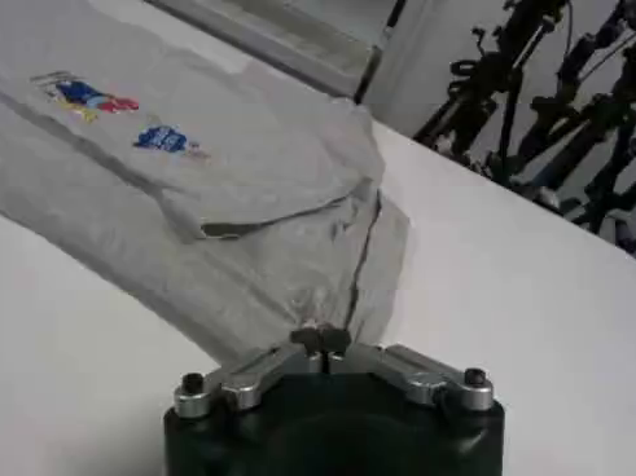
Is it the shirt at pixel column 149, row 181 or pixel column 356, row 95 that's farther from the camera?
pixel column 356, row 95
What's the depth of pixel column 290, row 155 in this frame, in centimetres?
approx. 39.8 centimetres
how far away is pixel column 145, row 202 from the shirt at pixel column 149, row 181
Measure in centimetres.
approx. 2.0 centimetres
Tell me how far into the scene pixel column 429, row 203 sits, measured from the camera. Measure in centimetres.
approx. 45.7 centimetres
At what distance from the camera does pixel column 549, row 336 appear, in centimetres?
approx. 35.4 centimetres
Tell me if pixel column 141, row 75 is farther away than pixel column 145, row 202.
yes
How far does pixel column 549, row 336 sit from pixel column 141, row 75, in centimetres?
approx. 44.3 centimetres
what is distance between pixel column 290, row 155 and pixel column 356, row 95
Measure in centimetres.
approx. 50.6 centimetres
